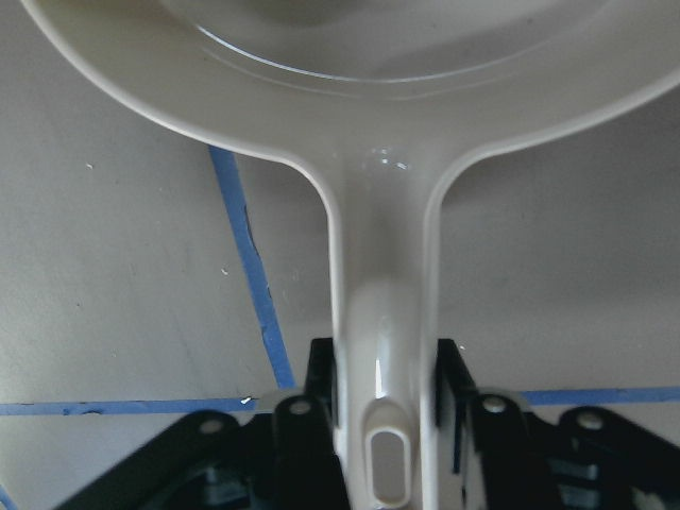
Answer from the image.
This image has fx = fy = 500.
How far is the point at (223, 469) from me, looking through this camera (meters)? About 0.100 meters from the camera.
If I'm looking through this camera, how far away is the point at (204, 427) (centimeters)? Close to 10.2 centimeters.
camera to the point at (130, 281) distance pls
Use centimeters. 25.1 centimeters from the camera.
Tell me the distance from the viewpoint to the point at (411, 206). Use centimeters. Somewhere near 15.2 centimeters.
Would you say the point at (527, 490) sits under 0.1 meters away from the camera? Yes
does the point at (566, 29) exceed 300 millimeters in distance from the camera No
